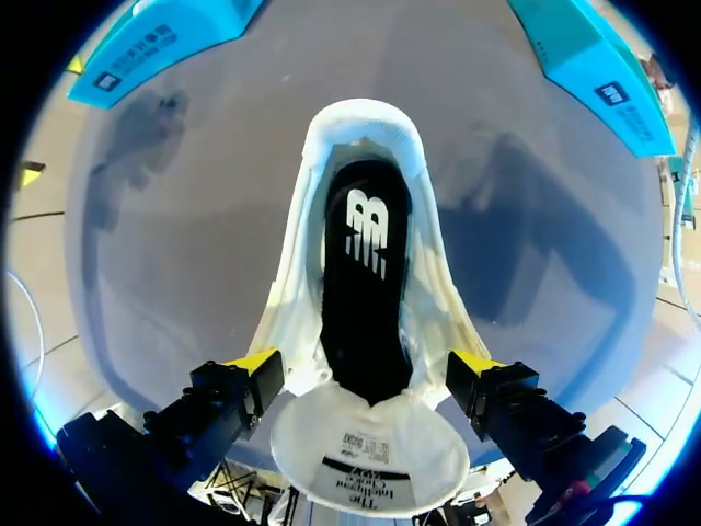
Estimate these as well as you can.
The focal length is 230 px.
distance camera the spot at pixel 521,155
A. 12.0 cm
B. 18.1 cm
B. 18.1 cm
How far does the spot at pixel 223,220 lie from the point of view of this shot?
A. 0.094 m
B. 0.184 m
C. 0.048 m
B. 0.184 m
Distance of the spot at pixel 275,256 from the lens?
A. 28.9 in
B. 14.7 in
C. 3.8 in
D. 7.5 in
D. 7.5 in
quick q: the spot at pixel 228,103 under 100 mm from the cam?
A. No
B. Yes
A. No
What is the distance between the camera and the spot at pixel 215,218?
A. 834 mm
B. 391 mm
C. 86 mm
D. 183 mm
D. 183 mm
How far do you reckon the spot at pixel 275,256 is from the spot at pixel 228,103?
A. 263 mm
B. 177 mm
B. 177 mm
